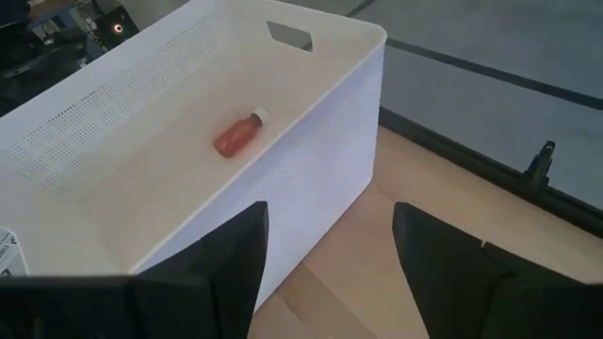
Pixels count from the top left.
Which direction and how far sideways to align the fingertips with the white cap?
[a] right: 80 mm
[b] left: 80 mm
[b]
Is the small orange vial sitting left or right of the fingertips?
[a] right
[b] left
[b]
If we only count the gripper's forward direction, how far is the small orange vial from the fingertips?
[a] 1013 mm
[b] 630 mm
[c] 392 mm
[c]
